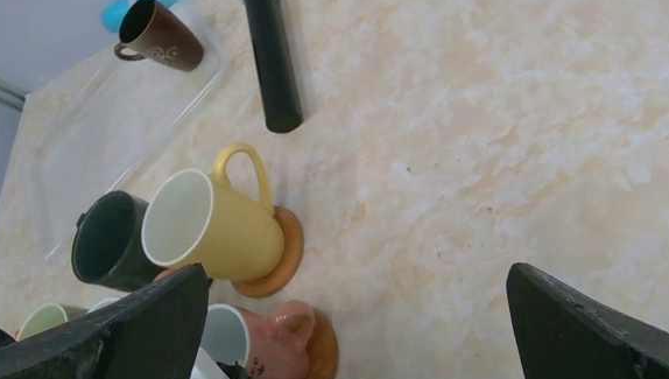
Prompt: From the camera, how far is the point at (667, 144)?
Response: about 12.8 in

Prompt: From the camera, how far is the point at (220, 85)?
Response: about 24.9 in

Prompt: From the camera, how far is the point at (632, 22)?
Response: about 14.5 in

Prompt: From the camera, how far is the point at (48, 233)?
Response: about 28.8 in

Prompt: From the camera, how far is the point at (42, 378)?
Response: about 2.9 in

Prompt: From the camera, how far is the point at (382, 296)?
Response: about 15.8 in

